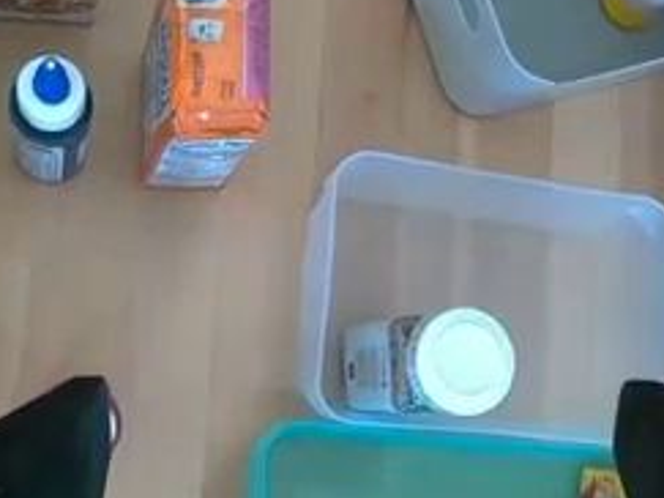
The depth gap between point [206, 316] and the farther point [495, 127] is 2.7 inches.
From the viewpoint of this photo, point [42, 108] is 13.7 inches away.
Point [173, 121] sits 13.6 inches from the camera.
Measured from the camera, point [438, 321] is 14.6 inches away.
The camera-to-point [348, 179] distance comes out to 17.5 inches.
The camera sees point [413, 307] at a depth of 19.1 inches.
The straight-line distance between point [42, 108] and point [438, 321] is 7.2 inches.
